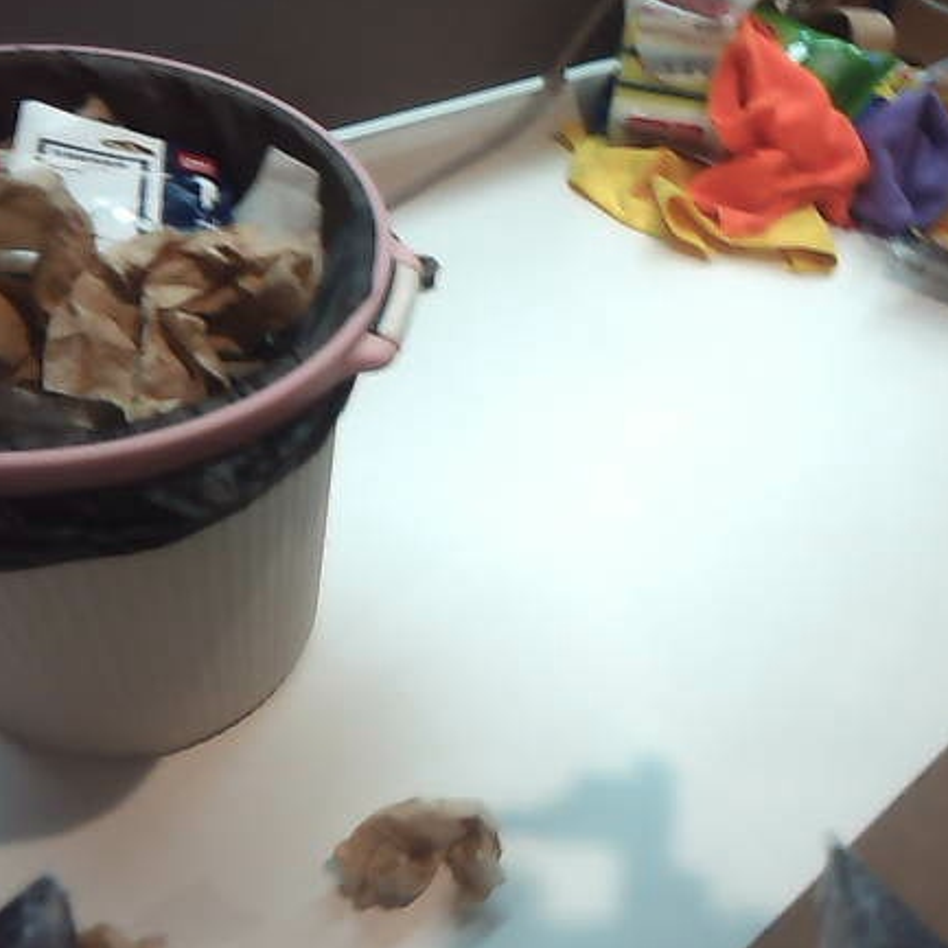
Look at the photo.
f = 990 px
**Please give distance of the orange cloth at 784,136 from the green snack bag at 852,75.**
11.2cm

